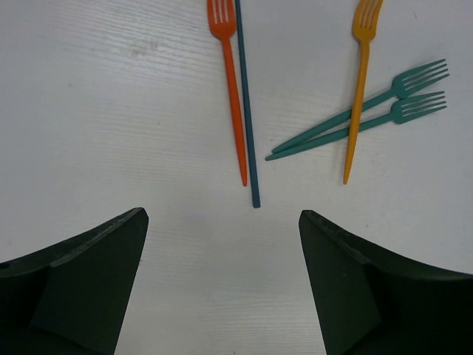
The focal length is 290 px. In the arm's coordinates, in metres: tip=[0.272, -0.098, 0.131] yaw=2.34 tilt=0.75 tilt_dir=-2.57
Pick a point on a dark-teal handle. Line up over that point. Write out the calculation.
Dark-teal handle: at (245, 111)
Where the gripper would land: (205, 182)
Gap right in the image ≈ 0.036 m
Gap up in the image ≈ 0.063 m
Image right, in the arm's axes = (cos(yaw), sin(yaw)) = (cos(2.34), sin(2.34)) = (-0.696, 0.718)
Image up, in the arm's axes = (-sin(yaw), cos(yaw)) = (-0.718, -0.696)
Move = gap right × image right + gap up × image up = 0.036 × (-0.696, 0.718) + 0.063 × (-0.718, -0.696) = (-0.070, -0.018) m
New position = tip + move = (0.272, -0.098) + (-0.070, -0.018) = (0.202, -0.116) m
Distance to move = √((-0.070)² + (-0.018)²) = 0.072 m
Lined up before the move (within 0.02 m)? 0.072 ≥ 0.02, so no
